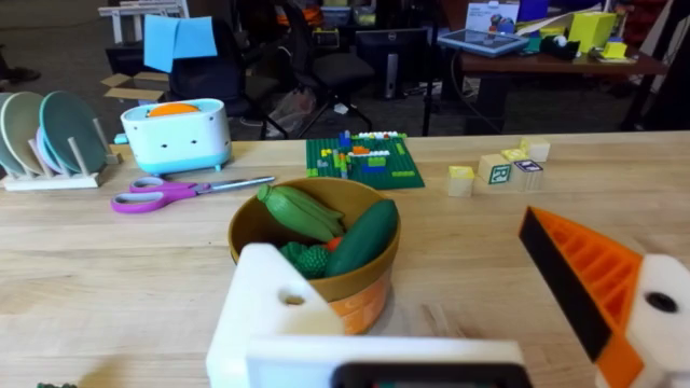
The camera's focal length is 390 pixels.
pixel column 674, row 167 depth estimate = 22.5 inches
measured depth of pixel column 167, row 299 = 15.0 inches
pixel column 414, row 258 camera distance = 16.6 inches
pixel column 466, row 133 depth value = 62.9 inches
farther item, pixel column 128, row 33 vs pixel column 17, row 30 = Pixel column 17, row 30
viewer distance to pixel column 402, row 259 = 16.6 inches
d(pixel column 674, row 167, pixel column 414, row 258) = 17.6 inches
